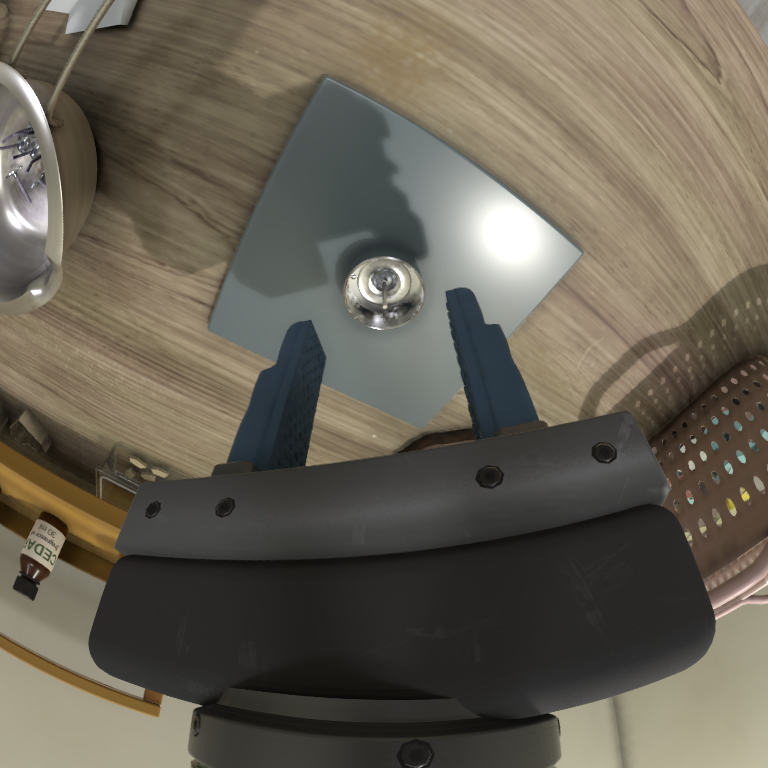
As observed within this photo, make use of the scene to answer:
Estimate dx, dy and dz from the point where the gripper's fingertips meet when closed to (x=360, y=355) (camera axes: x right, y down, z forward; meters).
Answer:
(-0.013, 0.007, 0.064)

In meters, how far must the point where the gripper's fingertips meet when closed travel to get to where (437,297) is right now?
0.053

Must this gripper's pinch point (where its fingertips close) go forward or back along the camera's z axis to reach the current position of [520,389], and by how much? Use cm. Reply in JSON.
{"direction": "back", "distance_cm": 6.0}

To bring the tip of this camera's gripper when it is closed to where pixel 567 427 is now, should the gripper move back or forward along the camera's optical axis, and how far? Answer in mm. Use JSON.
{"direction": "back", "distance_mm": 88}

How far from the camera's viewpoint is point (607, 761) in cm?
42.9

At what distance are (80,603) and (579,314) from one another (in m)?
0.548

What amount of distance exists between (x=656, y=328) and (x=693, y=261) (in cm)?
5.1

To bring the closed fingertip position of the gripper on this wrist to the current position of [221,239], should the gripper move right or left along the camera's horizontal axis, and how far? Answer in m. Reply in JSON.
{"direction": "left", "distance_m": 0.083}

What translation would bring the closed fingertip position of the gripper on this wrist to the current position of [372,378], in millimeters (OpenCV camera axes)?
(-6, 20, 75)

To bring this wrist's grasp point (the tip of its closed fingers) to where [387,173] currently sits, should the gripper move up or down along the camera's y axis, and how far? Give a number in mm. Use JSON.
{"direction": "up", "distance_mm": 69}

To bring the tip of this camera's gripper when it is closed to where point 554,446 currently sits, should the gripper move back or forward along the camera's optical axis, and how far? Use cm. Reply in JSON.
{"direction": "back", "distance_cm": 9.0}

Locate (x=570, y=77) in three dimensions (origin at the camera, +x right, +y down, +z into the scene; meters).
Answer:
(0.085, -0.139, 0.123)

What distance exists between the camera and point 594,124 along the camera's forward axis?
0.136 meters

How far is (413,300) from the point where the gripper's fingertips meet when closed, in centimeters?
4.7

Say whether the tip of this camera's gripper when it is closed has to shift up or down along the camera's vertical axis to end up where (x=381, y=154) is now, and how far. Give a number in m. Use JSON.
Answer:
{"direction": "up", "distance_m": 0.076}

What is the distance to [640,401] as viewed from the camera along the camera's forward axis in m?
0.248

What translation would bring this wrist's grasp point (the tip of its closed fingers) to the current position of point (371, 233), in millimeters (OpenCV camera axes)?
(-5, -47, 19)

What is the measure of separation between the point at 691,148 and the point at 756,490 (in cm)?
20.7

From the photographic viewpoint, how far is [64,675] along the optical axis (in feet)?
0.556

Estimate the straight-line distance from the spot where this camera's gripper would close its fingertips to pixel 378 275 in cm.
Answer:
4.2
